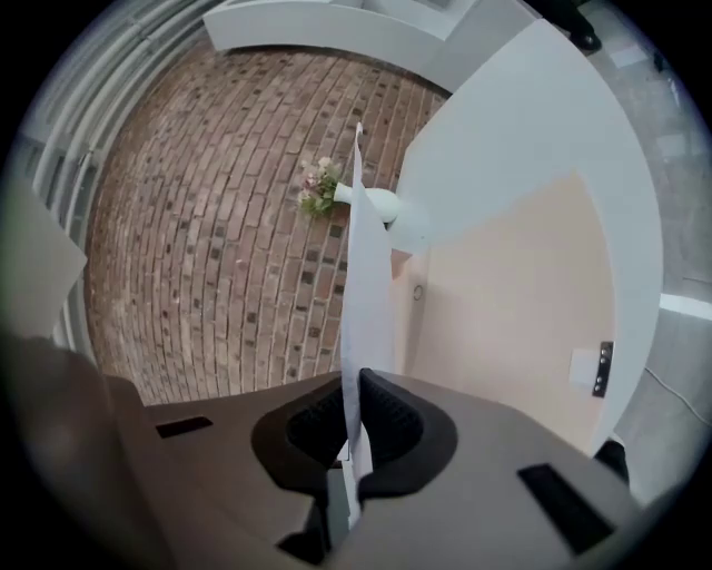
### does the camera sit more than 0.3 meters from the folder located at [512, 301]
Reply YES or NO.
NO.

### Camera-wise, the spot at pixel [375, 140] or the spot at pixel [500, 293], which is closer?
The spot at pixel [500, 293].

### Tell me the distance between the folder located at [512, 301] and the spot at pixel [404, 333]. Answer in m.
0.219 meters.

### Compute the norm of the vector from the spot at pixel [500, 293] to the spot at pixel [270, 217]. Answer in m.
0.668 meters.

